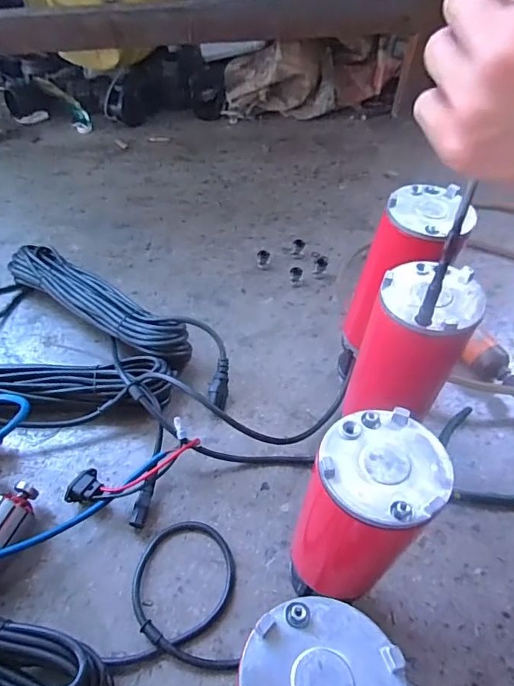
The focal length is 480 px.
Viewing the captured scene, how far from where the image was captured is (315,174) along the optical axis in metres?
0.98

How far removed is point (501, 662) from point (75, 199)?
0.92 metres

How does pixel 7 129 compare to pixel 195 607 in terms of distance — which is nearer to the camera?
pixel 195 607

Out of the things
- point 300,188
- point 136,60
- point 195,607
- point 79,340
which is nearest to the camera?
point 195,607

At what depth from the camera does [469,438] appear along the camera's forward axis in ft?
1.92

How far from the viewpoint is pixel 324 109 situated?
1.12 metres

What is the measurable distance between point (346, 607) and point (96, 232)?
29.65 inches

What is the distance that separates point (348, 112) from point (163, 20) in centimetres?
41.5

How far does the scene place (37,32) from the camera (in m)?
0.93

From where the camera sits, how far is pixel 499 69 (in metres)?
0.22

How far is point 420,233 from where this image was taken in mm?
442

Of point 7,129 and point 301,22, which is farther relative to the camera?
point 7,129

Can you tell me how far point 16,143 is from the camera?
41.69 inches

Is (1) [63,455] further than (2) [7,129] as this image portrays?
No

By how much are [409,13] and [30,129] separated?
0.78m

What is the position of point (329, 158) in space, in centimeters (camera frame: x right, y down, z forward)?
(13.4, -34.7, 102.0)

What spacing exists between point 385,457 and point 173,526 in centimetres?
28.8

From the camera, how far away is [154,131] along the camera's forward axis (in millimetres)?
1077

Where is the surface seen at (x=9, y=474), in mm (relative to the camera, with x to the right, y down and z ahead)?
(-289, 153, 521)

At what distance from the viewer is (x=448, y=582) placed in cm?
46.5

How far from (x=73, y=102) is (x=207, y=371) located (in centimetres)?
79.7

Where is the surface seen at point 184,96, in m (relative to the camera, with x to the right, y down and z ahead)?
(-0.165, -0.524, 1.130)

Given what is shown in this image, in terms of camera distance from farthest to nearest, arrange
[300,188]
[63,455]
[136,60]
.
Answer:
[136,60]
[300,188]
[63,455]
